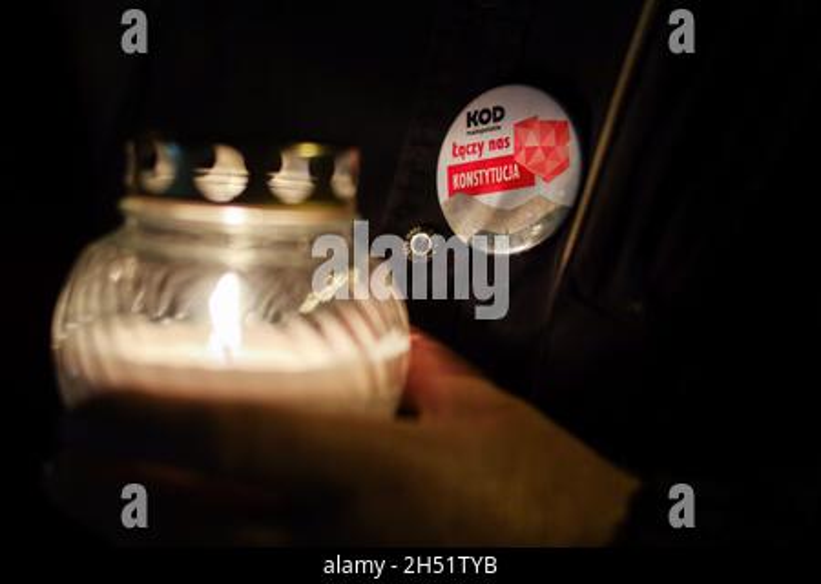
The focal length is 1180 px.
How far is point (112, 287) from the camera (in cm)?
35.1
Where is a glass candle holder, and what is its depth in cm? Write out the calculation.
Pixel: (228, 291)
Endpoints: (72, 276), (404, 309)
Size in pixels = sqrt((404 - 72)^2 + (309 - 276)^2) = 334 px
True size ≈ 9.6 cm
Depth = focal length * true size / size in pixels = 1180 * 9.6 / 334 = 33.9 cm
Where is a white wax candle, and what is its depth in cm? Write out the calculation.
Pixel: (243, 360)
Endpoints: (61, 353), (400, 364)
Size in pixels = sqrt((400 - 61)^2 + (364 - 353)^2) = 339 px
True size ≈ 9.7 cm
Depth = focal length * true size / size in pixels = 1180 * 9.7 / 339 = 33.8 cm
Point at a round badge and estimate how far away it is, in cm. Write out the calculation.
Pixel: (509, 170)
Endpoints: (489, 252), (530, 88)
Size in pixels = sqrt((530 - 489)^2 + (252 - 88)^2) = 169 px
True size ≈ 5.9 cm
Depth = focal length * true size / size in pixels = 1180 * 5.9 / 169 = 41.2 cm
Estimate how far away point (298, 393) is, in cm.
33.7
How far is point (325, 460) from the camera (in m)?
0.34
